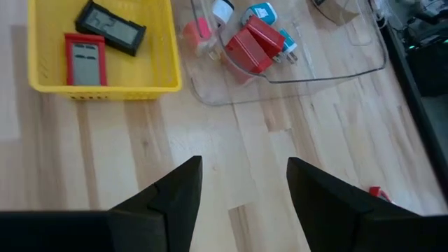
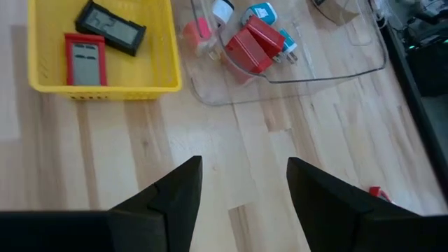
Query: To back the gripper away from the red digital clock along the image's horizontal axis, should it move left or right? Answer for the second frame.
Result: right
